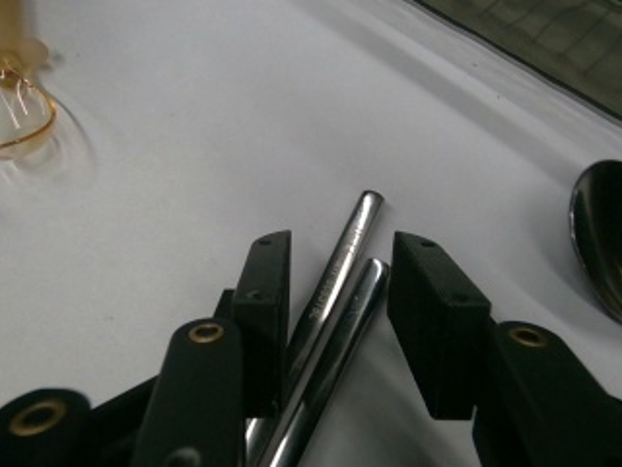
### Distance of the spot at pixel (385, 446) relative to the spot at pixel (207, 123) in centimeters? Just the number.
10.8

### Distance of the spot at pixel (304, 203) relative to the spot at pixel (226, 96) in centimeters? Just the number.
5.0

### Distance of the spot at pixel (442, 45) relative to the spot at pixel (138, 312) in centimeters? Just the number.
13.2

### Where along the depth axis is the spot at pixel (323, 109), counting from the camera in centimeters? Just the number.
13.9

### For my depth test, please say which of the spot at pixel (385, 446) and the spot at pixel (207, 123) is the farther object.
spot at pixel (207, 123)

### I'd like to know which is nearer the camera: the spot at pixel (442, 45) or the spot at pixel (138, 312).
spot at pixel (138, 312)

### I want to know how far the spot at pixel (304, 203) is from the camera. Report lengths in centimeters. Just the number.
12.4

### Estimate the camera's range to the spot at pixel (226, 96). Report lengths in centimeters. Just the number.
14.3

